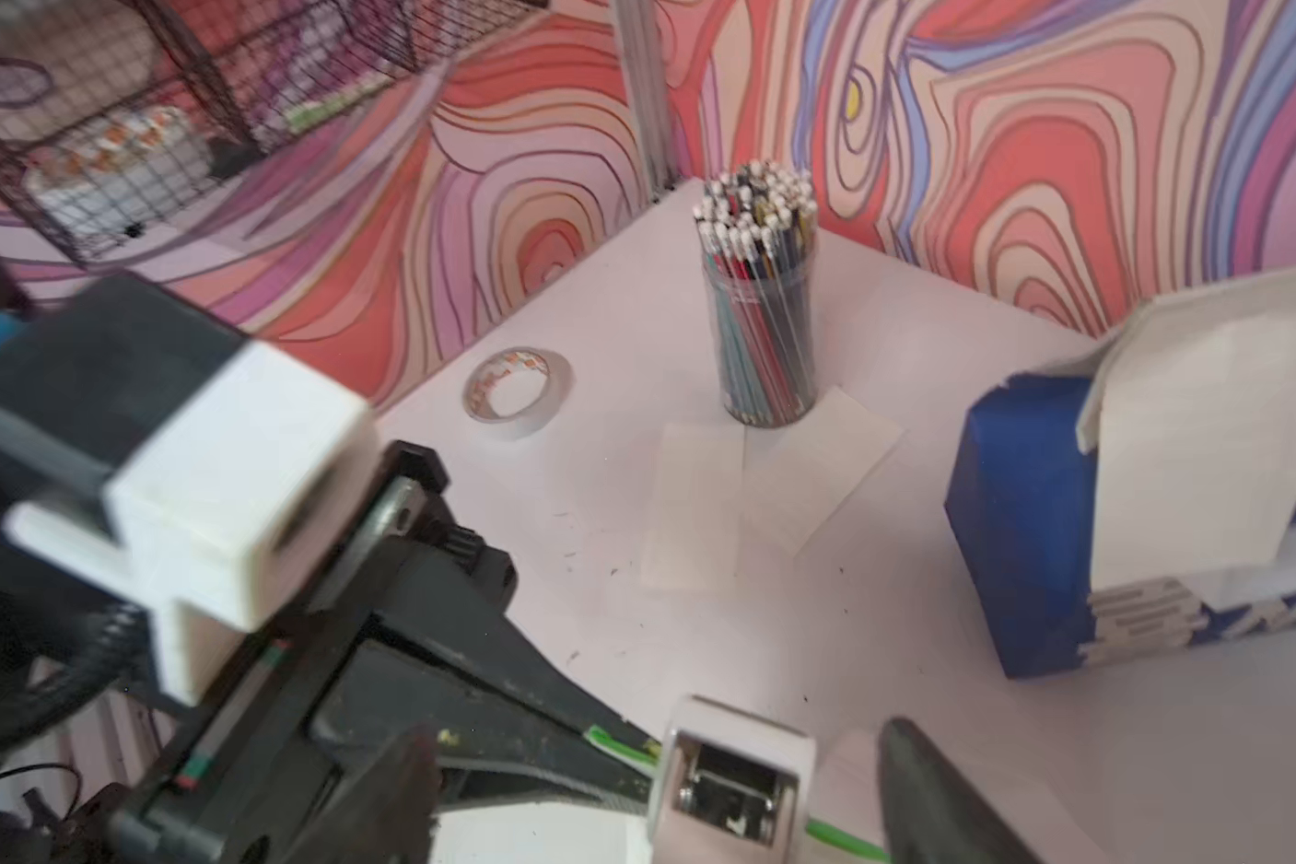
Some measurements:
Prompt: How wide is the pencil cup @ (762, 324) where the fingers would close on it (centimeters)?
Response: 7.2 centimeters

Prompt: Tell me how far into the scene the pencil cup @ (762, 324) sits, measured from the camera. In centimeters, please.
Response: 44.8 centimeters

